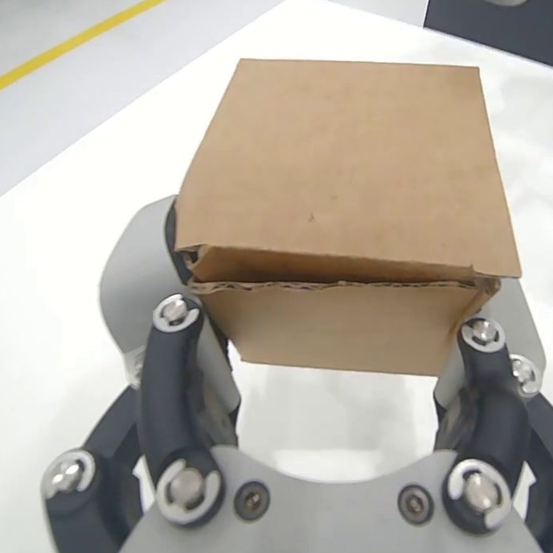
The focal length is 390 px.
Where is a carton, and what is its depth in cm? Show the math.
Pixel: (347, 189)
Endpoints: (175, 211), (511, 223)
Size in pixels = sqrt((511 - 175)^2 + (223 - 211)^2) = 336 px
Physical size: about 8.1 cm
Depth = focal length * physical size / size in pixels = 390 * 8.1 / 336 = 9.4 cm
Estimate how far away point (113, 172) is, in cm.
34.6
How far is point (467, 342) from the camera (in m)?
0.087
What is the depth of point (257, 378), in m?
0.244
